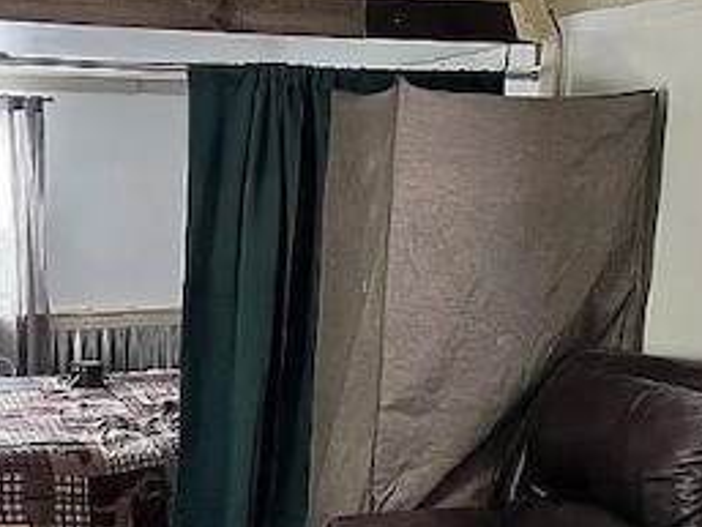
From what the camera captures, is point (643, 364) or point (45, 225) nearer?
point (643, 364)

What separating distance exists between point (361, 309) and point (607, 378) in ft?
2.20

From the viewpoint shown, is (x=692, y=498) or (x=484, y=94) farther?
(x=484, y=94)

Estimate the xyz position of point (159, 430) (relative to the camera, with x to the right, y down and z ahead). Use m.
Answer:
(-0.71, 0.61, 4.87)

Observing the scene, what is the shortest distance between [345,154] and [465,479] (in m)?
0.96

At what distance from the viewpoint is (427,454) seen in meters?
3.63

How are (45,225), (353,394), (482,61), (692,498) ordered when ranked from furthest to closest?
(45,225) → (482,61) → (353,394) → (692,498)

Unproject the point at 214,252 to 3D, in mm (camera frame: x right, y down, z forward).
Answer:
(-402, -31, 3926)

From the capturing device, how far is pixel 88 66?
392 centimetres

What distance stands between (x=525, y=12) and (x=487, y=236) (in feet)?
2.83

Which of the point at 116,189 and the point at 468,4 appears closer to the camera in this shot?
the point at 468,4

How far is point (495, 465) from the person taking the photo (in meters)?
3.70

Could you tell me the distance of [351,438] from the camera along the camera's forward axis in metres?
3.64

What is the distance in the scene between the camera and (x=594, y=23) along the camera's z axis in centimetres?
408

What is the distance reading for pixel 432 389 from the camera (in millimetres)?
3604

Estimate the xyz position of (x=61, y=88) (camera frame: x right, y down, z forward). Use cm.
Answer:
(-141, -84, 652)

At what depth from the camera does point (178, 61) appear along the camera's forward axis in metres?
4.09

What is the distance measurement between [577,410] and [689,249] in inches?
23.2

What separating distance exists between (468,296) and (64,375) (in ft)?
11.1

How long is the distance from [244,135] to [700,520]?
5.57 ft

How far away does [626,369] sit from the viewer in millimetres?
3521

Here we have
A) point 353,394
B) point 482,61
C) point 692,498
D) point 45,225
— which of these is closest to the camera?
point 692,498

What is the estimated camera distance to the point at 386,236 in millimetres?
3526
